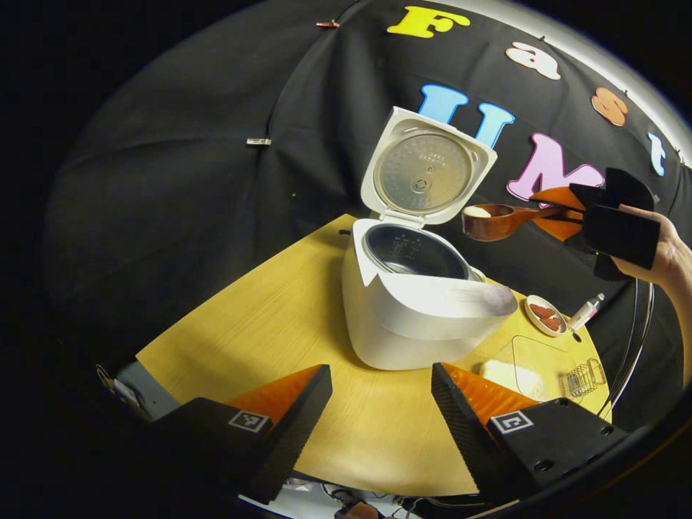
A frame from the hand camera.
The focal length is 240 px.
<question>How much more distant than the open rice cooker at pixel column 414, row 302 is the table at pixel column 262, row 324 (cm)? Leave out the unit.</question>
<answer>12.8</answer>
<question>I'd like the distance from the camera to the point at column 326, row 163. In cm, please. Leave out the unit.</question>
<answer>79.4</answer>
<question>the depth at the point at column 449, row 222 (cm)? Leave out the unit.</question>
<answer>75.3</answer>
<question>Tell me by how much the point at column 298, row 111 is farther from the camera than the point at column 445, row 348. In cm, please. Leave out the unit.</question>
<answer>40.5</answer>
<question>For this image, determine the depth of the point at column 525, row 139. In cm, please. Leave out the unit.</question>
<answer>50.3</answer>
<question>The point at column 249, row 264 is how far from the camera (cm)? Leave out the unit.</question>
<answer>100.3</answer>
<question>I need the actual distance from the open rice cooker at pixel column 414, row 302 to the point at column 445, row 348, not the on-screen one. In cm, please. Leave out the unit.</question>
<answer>12.5</answer>
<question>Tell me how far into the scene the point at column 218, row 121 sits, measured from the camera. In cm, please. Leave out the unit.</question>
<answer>52.2</answer>
